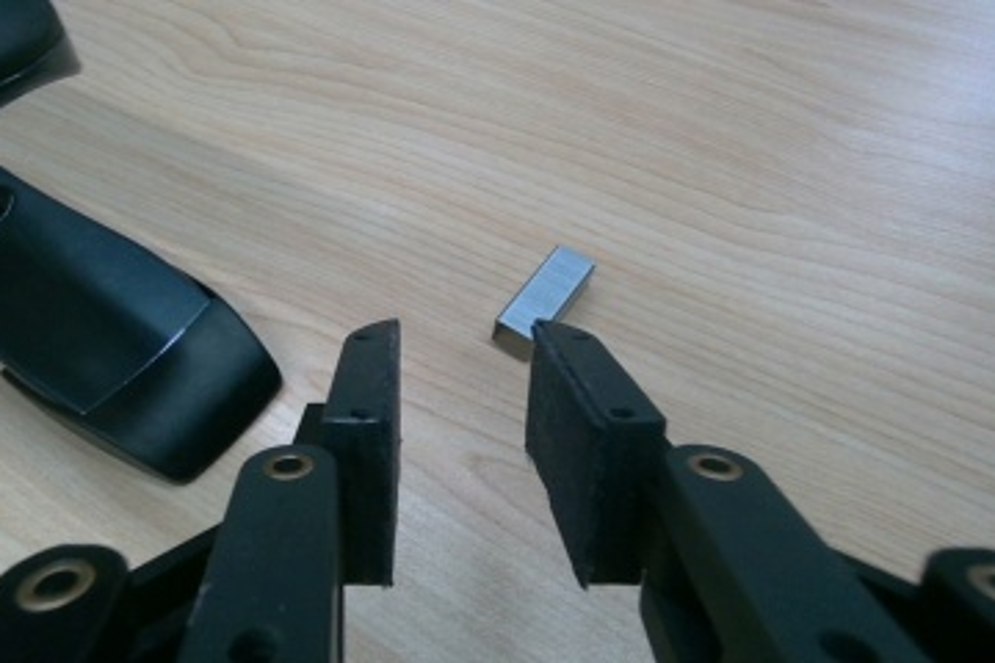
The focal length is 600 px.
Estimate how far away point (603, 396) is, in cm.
7.8
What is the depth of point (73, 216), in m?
0.179
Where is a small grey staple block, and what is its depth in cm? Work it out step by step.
Pixel: (545, 296)
Opposite edges: (523, 285), (562, 317)
Size in the image = √((562 - 523)² + (317 - 285)²) = 50 px
True size ≈ 1.4 cm
Distance from the camera = focal length · true size / size in the image = 600 · 1.4 / 50 = 16.8 cm
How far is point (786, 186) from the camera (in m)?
0.208
